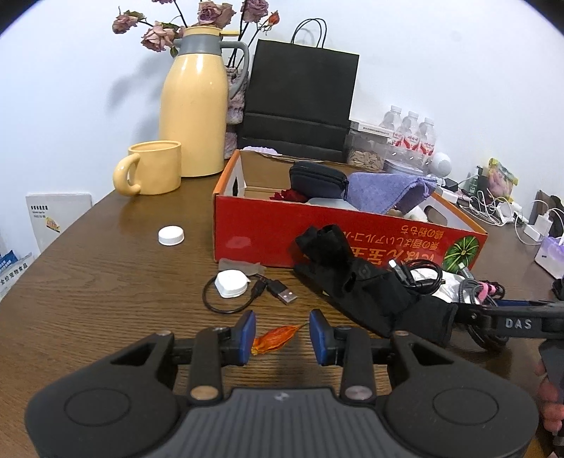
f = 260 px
Of the pair the dried orange petal at pixel (273,340) and the point at (386,294), the one farther out is the point at (386,294).
In camera coordinates, the red cardboard box at pixel (270,229) has a depth of 24 cm.
In this photo, of the wooden table at pixel (106,275) and the white bottle cap at pixel (171,235), the one closer to the camera is the wooden table.
Taking depth into account, the dried orange petal at pixel (273,340) and the red cardboard box at pixel (270,229) are 11 cm apart.
The distance between the lens and the point at (149,148) is 41 cm.
In the real scene, the point at (308,58) and the black glove at pixel (356,282) are separated by 56 cm, point to point.
The point at (170,91) and the point at (372,66) are 56 cm apart.
In this image, the depth of the black glove at pixel (356,282) is roughly 22 cm.
